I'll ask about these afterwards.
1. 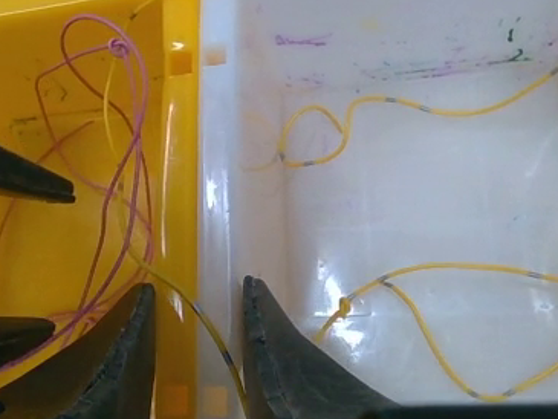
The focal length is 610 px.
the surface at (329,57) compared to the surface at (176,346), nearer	the surface at (176,346)
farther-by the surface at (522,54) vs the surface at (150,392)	9 cm
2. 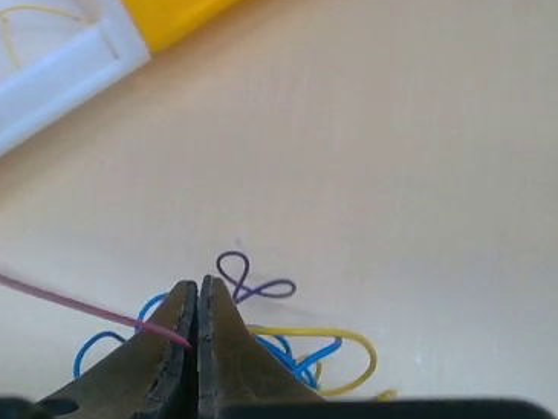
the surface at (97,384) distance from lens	8 cm
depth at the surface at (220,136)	31 cm
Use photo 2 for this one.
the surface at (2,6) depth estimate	33 cm
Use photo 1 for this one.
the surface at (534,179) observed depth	21 cm
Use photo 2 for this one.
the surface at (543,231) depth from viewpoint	30 cm
